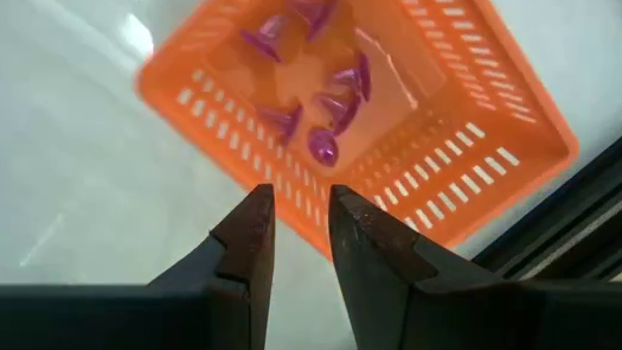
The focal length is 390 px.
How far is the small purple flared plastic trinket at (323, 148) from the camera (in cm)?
22.1
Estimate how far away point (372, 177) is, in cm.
22.3
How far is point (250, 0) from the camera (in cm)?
17.5
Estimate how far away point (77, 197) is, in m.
0.216
